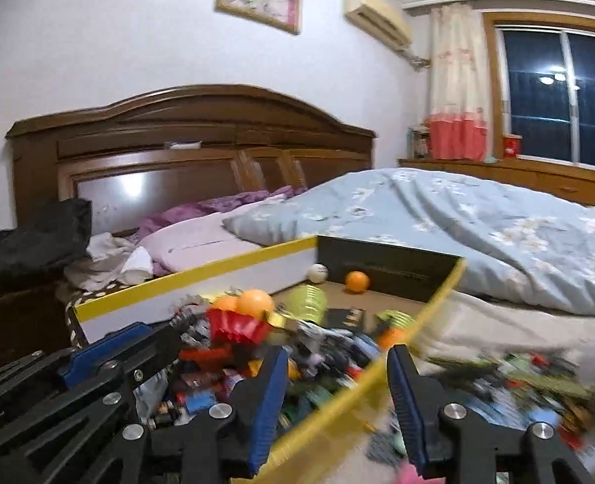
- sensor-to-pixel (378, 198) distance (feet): 3.0
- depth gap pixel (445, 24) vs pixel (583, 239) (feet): 5.4
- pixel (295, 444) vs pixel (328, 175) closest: pixel (295, 444)
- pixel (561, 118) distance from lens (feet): 5.8
